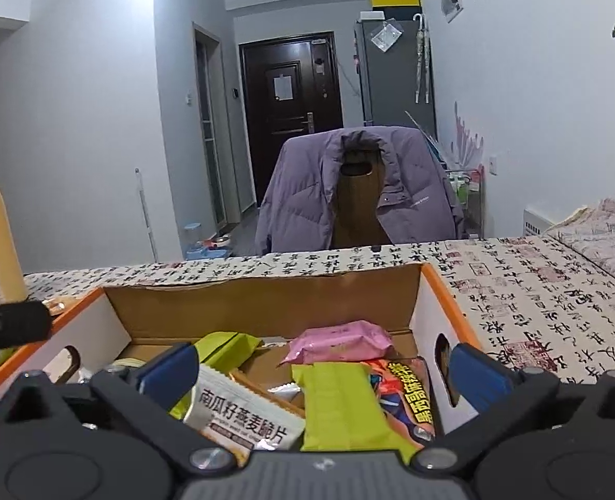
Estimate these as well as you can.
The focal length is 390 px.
[request] How far is point <158, 33> from where the picture was taken? Use feet. Reply in plain English.
[reply] The range from the camera to point <158, 33> is 7.8 ft.
[request] In this picture, how far from the camera is point <122, 227>? Use feet. Reply in plain English.
[reply] The camera depth at point <122, 227> is 9.1 ft.
[request] Is the distance from the camera to point <121, 214> greater than the distance to point <231, 17>? (yes/no)
[reply] No.
[request] Tell me if point <373, 24> is farther away than point <466, 172>. (yes/no)
[reply] Yes.
[request] Compute the norm of the vector from point <122, 227> to point <121, 214>. Use feet. Reply in plain English.
[reply] Point <121, 214> lies at a distance from point <122, 227> of about 0.3 ft.
[request] How much distance separates the camera from point <277, 112>? Use feet. Reply in plain English.
[reply] The camera depth at point <277, 112> is 15.0 ft.
[request] Kindly provide the distance between point <231, 17> and point <466, 172>. Use feet. Reply in plain English.
[reply] From point <231, 17> to point <466, 172> it is 12.7 ft.
